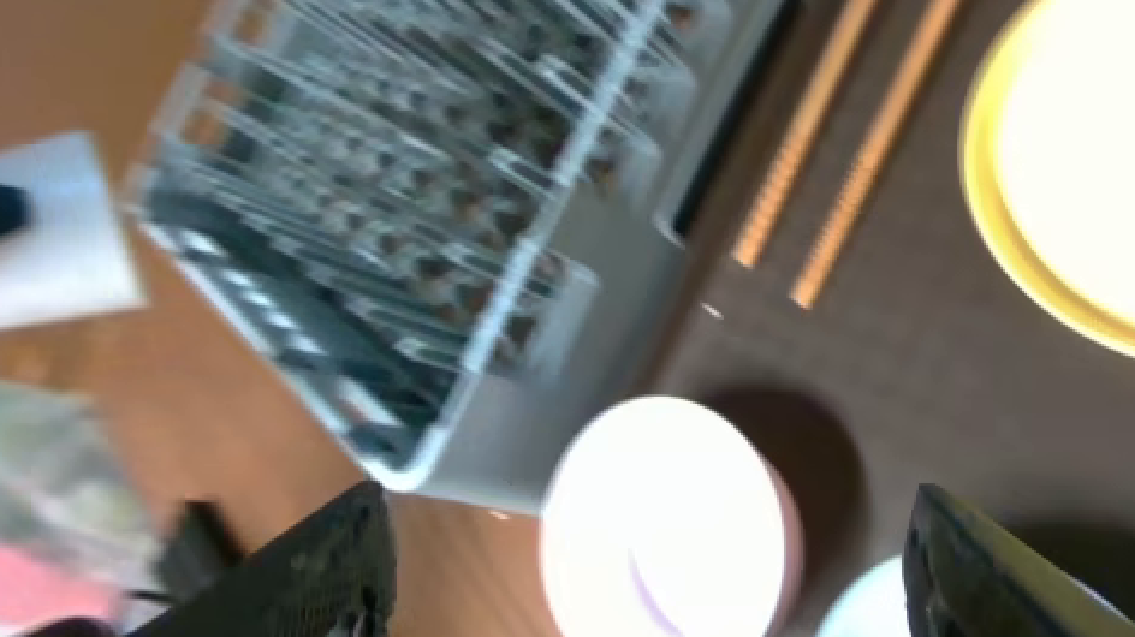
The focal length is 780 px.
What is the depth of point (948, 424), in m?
0.319
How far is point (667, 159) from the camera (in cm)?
38.7
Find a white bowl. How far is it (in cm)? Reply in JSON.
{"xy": [672, 549], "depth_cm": 36.9}
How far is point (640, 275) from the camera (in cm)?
39.8
